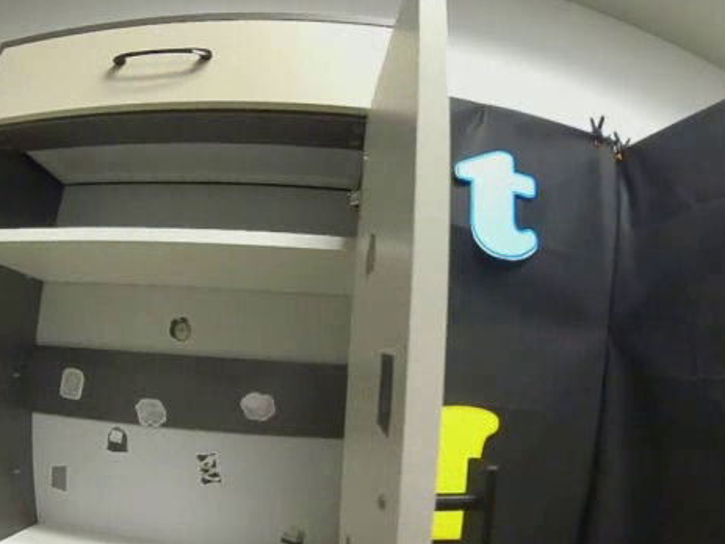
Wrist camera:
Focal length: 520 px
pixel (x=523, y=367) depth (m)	1.028
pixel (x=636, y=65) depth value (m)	1.587
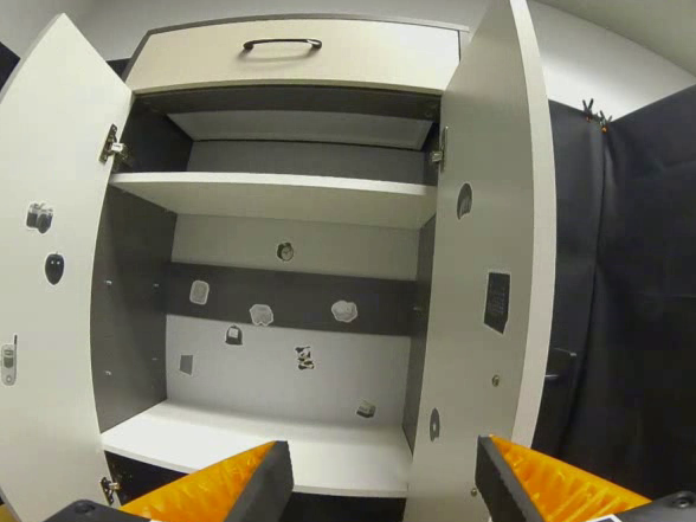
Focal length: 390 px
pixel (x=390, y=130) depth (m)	0.642
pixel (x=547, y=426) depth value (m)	0.969
